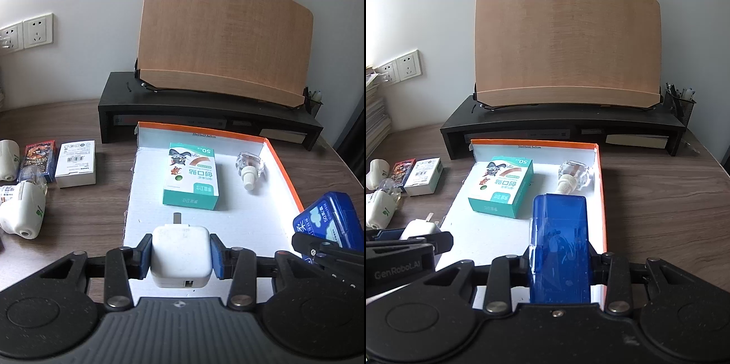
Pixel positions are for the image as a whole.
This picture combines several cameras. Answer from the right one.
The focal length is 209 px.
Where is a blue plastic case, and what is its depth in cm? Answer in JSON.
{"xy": [559, 248], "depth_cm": 9.8}
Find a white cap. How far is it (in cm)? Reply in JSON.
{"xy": [567, 183], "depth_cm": 30.1}
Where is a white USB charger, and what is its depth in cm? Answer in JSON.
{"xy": [416, 228], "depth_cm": 15.5}
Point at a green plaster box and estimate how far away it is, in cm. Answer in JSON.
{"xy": [502, 187], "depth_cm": 28.5}
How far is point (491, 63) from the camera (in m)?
0.339
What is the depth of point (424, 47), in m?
0.370
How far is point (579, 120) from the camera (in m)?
0.351
